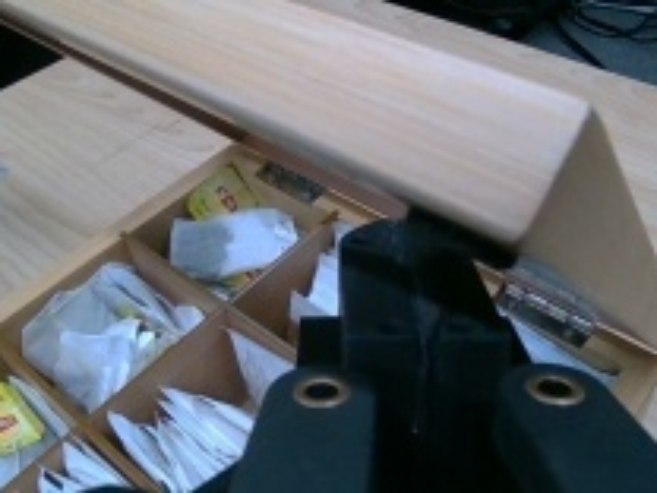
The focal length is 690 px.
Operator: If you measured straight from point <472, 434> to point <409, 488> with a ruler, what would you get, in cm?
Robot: 0.9
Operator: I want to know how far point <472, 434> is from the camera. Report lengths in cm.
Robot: 7.6
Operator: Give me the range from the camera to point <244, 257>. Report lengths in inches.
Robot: 12.4
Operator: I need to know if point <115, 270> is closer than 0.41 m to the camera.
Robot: Yep
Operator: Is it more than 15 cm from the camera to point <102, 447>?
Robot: Yep
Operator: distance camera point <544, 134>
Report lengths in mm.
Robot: 60
